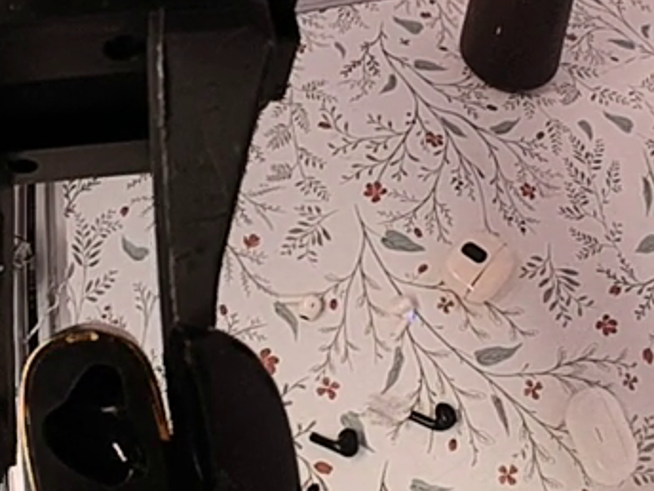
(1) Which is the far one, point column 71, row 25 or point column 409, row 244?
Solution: Point column 409, row 244
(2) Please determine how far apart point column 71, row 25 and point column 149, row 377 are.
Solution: 6.1 cm
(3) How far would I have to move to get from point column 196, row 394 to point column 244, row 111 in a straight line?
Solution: 4.7 cm
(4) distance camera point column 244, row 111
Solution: 10.6 cm
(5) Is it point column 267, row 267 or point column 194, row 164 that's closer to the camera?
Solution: Point column 194, row 164
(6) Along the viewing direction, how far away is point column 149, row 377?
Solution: 9.9 cm
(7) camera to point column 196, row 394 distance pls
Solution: 9.4 cm
